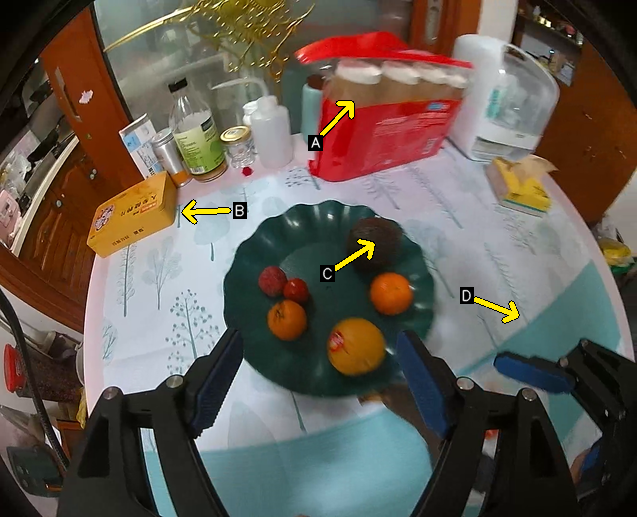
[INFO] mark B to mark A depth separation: 12 centimeters
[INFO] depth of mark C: 26 centimeters
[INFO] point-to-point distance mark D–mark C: 24 centimeters
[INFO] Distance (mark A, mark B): 31 centimeters
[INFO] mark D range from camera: 26 centimeters
